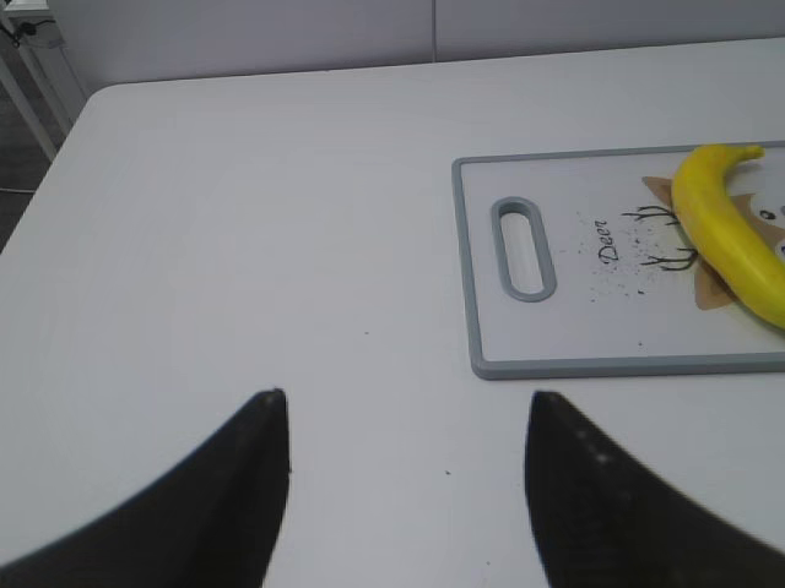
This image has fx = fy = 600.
am i left of the board near (491, 355)
Answer:
yes
Given the gripper's current pointing direction, how far ahead of the fingertips is the board near (491, 355)? Round it.
Answer:
26 centimetres
